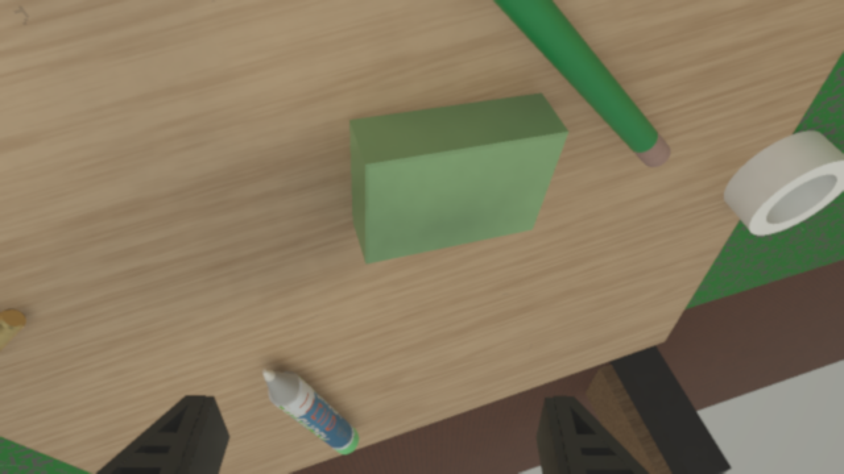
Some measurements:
Tell me the sideways distance I'd have to cover to line up with the box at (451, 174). Use a full sentence.
With respect to the gripper tips, the lateral displacement of the box is 1.7 cm to the right.
How far is the fingertip position from the marker at (310, 410)? Use a full sentence.
The marker at (310, 410) is located 16.4 cm from the end effector's fingertips.
lateral offset of the roll of tape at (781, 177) from the gripper fingers? Use a full sentence.
To line the gripper up with the roll of tape, it needs to move 15.9 cm to the right.
